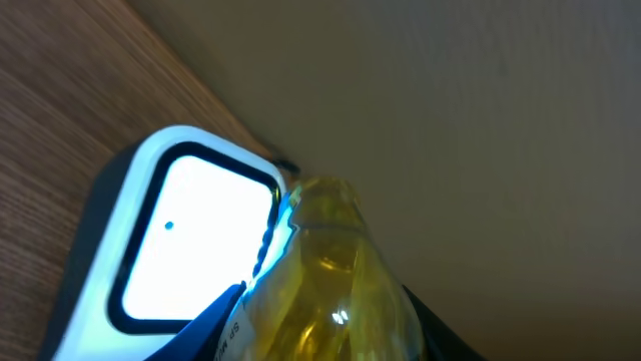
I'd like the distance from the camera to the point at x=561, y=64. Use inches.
around 7.4 inches

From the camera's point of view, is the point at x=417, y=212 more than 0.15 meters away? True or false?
true

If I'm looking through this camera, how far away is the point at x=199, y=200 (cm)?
around 15.2 centimeters

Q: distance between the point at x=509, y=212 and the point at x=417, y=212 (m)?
around 0.082 meters

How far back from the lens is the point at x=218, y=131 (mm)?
around 273 millimeters

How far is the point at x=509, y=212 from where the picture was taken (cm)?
around 29.3 centimeters

